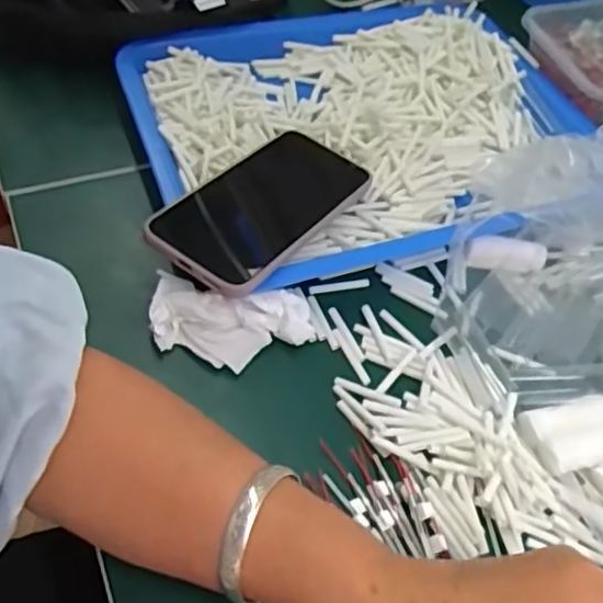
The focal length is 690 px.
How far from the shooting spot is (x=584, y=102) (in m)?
0.548

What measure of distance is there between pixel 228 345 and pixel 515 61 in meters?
0.336

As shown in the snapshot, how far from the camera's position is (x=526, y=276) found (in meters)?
0.447

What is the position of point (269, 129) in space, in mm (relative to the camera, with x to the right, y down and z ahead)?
(-23, -119, 477)

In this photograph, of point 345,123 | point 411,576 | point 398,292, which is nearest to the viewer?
point 411,576

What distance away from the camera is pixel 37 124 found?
19.04 inches

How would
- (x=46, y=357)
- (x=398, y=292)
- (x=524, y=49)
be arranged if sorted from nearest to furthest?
(x=46, y=357) < (x=398, y=292) < (x=524, y=49)

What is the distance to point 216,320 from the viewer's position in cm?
39.4

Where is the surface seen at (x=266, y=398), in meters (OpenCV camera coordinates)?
(-0.020, 0.055, 0.388)

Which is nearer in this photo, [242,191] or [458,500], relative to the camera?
[458,500]

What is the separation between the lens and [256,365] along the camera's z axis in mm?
398

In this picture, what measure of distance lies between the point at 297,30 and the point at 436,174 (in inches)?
6.47

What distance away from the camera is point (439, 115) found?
0.514 meters

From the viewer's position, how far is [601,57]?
548mm

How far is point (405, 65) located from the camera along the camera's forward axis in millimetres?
553

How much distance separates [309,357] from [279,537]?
0.478ft

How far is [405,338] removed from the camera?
418 mm

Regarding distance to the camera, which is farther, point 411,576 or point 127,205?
point 127,205

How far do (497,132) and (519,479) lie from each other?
272 mm

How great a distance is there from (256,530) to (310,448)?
0.096 meters

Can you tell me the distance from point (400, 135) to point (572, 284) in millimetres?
157

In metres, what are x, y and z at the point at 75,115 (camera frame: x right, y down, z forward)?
(-0.163, -0.134, 0.489)

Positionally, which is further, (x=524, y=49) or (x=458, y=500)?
(x=524, y=49)
